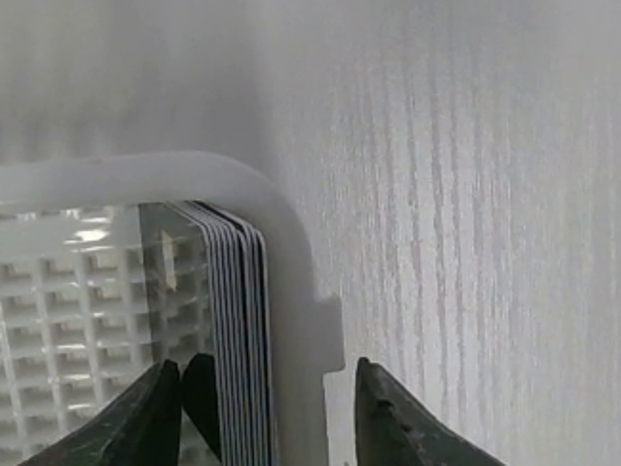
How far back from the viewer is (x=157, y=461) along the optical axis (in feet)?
0.358

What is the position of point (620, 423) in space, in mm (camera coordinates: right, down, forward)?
(80, 49, 192)

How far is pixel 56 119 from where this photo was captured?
0.162 meters

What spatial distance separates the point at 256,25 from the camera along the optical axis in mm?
163

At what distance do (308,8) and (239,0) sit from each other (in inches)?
0.58

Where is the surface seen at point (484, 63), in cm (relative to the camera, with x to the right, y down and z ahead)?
(3.9, -3.7, 17.0)

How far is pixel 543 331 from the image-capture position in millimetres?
185

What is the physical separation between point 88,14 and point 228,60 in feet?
0.101

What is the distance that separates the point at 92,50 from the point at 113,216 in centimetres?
3.6

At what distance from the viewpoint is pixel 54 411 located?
173 mm

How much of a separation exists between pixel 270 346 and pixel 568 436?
0.103 meters

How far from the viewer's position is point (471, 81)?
170mm

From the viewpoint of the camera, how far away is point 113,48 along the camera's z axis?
161 mm

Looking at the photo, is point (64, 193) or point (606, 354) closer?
point (64, 193)

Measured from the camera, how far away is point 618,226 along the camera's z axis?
0.594 feet

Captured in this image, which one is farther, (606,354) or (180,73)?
(606,354)

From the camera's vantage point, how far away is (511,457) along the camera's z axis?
19.1 cm

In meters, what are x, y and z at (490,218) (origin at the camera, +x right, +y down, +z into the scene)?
(0.042, -0.003, 0.177)

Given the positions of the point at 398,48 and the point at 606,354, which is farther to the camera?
the point at 606,354

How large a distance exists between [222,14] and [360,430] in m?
0.091

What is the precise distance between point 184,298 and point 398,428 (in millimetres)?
71
